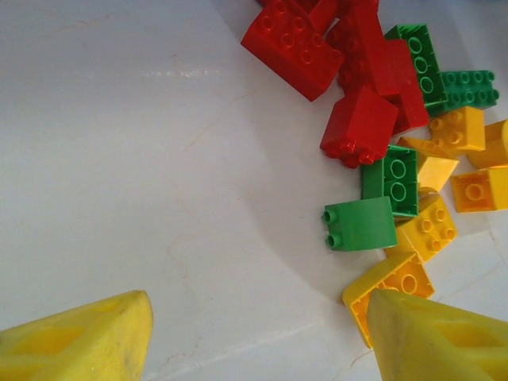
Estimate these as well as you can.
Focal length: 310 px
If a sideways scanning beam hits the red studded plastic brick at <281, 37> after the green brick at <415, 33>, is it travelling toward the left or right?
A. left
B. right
A
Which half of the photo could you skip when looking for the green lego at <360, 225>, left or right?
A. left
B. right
A
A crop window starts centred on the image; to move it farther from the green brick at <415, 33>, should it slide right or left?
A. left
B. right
A
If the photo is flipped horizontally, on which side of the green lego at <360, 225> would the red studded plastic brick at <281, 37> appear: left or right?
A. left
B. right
B
